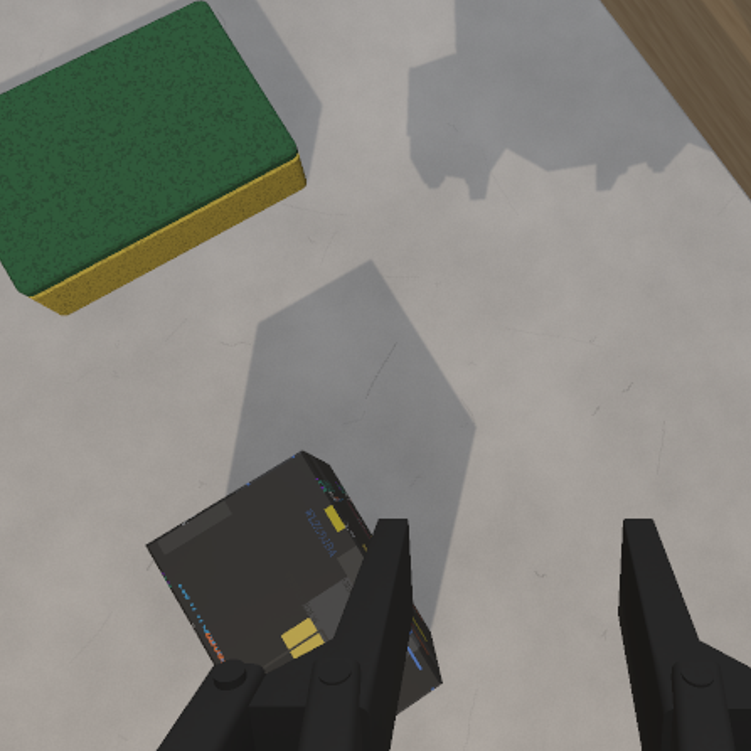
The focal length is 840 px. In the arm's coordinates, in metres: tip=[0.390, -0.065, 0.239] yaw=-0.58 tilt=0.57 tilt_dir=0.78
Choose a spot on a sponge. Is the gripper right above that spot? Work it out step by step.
Sponge: at (123, 159)
Where the gripper would land: (457, 534)
Error right in the picture ~ -0.126 m
Error up in the picture ~ 0.135 m
Picture right, in the arm's axes = (cos(yaw), sin(yaw)) = (cos(-0.58), sin(-0.58)) = (0.836, -0.548)
Picture up, in the arm's axes = (-sin(yaw), cos(yaw)) = (0.548, 0.836)
Move = error right * picture right + error up * picture up = -0.126 * (0.836, -0.548) + 0.135 * (0.548, 0.836) = (-0.031, 0.182) m
Target = tip + move = (0.390, -0.065) + (-0.031, 0.182) = (0.359, 0.117) m
Distance to move = sqrt((-0.031)**2 + 0.182**2) = 0.185 m
Lined up (within 0.02 m)? 0.185 >= 0.02, so no
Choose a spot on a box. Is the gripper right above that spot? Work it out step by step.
Box: at (278, 571)
Where the gripper would land: (457, 534)
Error right in the picture ~ -0.056 m
Error up in the picture ~ -0.006 m
Picture right, in the arm's axes = (cos(yaw), sin(yaw)) = (cos(-0.58), sin(-0.58)) = (0.836, -0.548)
Picture up, in the arm's axes = (-sin(yaw), cos(yaw)) = (0.548, 0.836)
Move = error right * picture right + error up * picture up = -0.056 * (0.836, -0.548) + (-0.006) * (0.548, 0.836) = (-0.050, 0.026) m
Target = tip + move = (0.390, -0.065) + (-0.050, 0.026) = (0.340, -0.039) m
Distance to move = sqrt((-0.050)**2 + 0.026**2) = 0.056 m
Lined up (within 0.02 m)? 0.056 >= 0.02, so no
